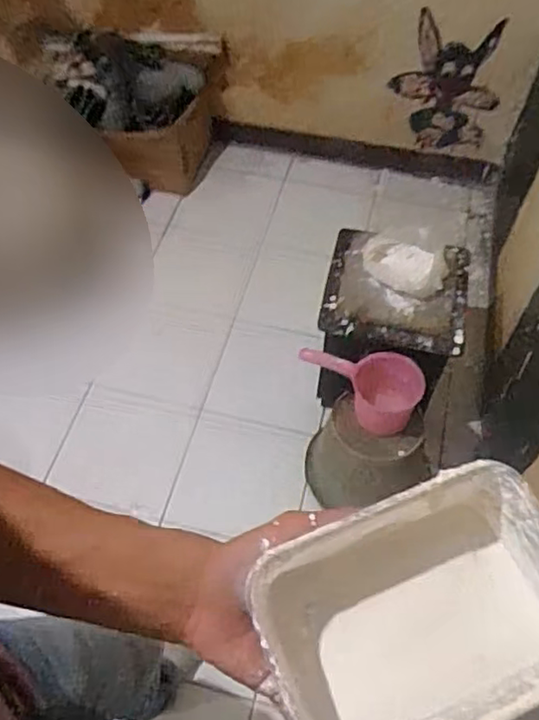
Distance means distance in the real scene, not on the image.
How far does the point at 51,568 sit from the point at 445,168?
1.91 m

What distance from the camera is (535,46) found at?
1652mm

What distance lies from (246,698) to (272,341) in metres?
0.87

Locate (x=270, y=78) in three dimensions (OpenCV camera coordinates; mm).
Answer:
(2, -818, 1857)

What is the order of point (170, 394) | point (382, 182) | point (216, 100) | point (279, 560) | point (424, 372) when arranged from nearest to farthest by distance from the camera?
point (279, 560) → point (424, 372) → point (170, 394) → point (216, 100) → point (382, 182)

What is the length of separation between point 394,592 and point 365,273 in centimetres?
100.4

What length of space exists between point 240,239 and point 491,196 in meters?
0.81

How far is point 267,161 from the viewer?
6.816ft

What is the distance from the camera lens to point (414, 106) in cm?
184.3

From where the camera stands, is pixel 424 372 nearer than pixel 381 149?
Yes

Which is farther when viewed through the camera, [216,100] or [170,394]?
[216,100]

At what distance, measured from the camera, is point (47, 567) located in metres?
0.38

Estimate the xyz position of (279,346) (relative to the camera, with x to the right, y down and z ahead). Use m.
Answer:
(0.026, -0.038, 1.732)

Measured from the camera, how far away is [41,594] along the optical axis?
39.1cm

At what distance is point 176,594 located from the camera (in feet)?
1.23

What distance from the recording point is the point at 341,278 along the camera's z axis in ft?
4.39

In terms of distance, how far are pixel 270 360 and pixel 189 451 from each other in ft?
1.08

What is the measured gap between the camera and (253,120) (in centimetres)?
195.6

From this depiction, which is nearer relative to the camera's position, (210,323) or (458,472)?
(458,472)

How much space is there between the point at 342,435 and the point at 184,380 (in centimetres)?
47.3

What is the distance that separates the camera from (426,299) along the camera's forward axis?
50.09 inches

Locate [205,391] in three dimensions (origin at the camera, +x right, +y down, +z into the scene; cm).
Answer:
(-16.5, 8.0, 164.8)

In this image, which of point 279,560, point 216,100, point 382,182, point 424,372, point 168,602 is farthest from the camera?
point 382,182
